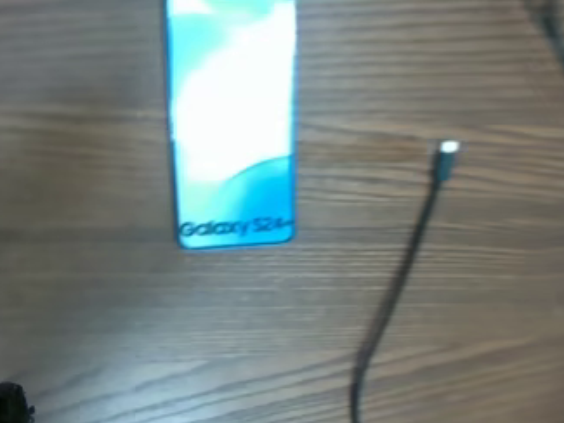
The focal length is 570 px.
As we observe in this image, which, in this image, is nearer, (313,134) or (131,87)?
(131,87)

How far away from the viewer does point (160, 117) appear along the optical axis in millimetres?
345

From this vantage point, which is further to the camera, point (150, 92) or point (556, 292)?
point (556, 292)

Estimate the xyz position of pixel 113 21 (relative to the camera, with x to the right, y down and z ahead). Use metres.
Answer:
(-0.097, -0.110, 0.331)

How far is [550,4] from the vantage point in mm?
388

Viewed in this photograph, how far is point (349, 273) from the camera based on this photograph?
0.391m

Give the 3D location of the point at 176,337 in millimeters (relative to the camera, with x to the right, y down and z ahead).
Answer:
(-69, 83, 372)

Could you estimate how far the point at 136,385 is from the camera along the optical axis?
37.2cm

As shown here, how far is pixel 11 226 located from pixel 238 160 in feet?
0.458

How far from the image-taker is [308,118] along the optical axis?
0.365 m

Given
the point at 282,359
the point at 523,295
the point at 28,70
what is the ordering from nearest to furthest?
the point at 28,70
the point at 282,359
the point at 523,295

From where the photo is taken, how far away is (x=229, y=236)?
14.17 inches

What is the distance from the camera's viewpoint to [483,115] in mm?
392

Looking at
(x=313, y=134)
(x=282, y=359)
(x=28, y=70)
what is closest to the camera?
(x=28, y=70)

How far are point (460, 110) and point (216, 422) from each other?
275mm

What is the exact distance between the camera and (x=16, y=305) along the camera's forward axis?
0.347 metres

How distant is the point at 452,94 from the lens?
384 millimetres

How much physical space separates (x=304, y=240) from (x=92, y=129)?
15.0 centimetres

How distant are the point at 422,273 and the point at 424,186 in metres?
0.063

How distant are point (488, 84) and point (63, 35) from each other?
0.276 meters

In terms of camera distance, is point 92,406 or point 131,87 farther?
point 92,406

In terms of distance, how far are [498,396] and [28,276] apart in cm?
35.6

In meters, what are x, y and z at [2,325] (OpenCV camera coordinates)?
(-0.169, 0.069, 0.347)
